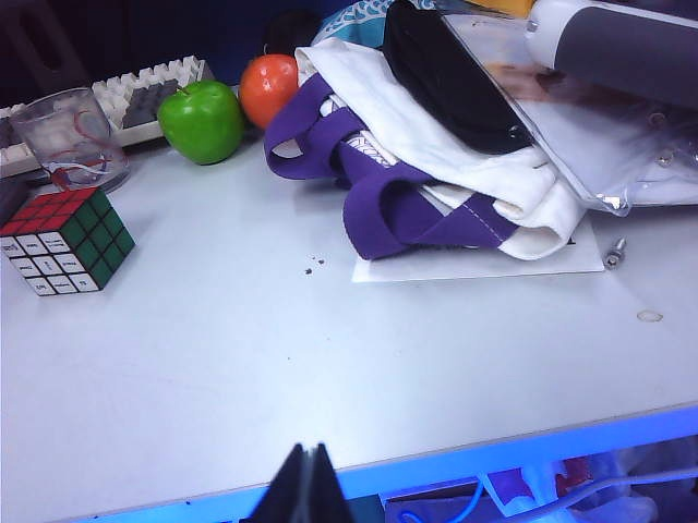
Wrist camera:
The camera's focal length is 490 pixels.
| nearest to gripper (the purple-strapped bag seen at 436,163 | the cube seen at 69,239) | the purple-strapped bag |
